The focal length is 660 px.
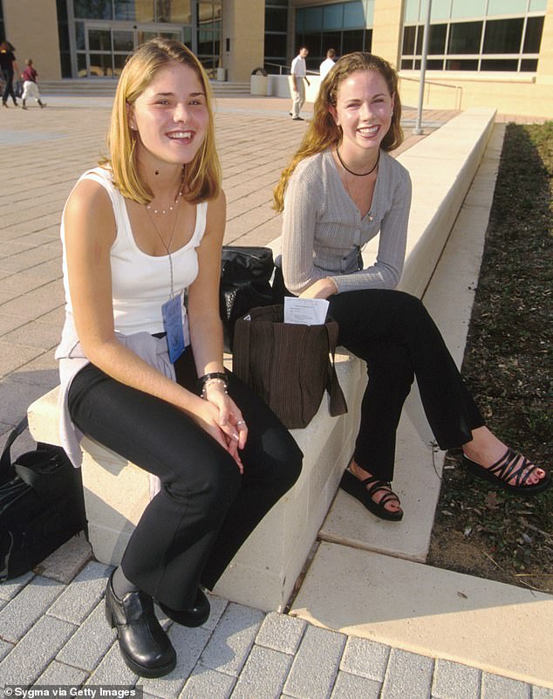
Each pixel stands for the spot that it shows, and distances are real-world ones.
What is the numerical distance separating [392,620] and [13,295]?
3.66 meters

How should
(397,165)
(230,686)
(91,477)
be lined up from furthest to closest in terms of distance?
(397,165) → (91,477) → (230,686)

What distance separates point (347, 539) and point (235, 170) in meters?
7.95

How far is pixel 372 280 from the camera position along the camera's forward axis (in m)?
2.79

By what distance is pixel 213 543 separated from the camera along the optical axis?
6.34 ft

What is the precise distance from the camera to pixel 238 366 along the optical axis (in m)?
2.26

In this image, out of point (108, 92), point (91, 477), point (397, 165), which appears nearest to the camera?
point (91, 477)

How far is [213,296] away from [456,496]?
134 cm

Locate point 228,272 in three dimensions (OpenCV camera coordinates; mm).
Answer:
(-196, -311, 2684)

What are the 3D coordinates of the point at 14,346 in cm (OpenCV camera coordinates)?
(-155, -2, 391)

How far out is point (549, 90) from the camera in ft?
74.7

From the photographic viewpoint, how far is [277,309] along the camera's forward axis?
2.38m

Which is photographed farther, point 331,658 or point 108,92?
point 108,92

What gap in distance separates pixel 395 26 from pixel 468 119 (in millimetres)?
14658

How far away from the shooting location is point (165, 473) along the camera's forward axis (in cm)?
187

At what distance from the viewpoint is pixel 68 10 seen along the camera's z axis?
30047 mm

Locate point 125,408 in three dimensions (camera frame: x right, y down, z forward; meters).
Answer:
(-0.44, 0.17, 1.94)

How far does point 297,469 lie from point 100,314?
0.76 m

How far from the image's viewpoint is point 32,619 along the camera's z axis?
2.09m

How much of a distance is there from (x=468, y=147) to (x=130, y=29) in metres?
26.8

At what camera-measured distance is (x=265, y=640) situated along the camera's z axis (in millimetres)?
2068

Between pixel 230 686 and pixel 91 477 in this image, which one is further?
pixel 91 477

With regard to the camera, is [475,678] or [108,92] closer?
[475,678]
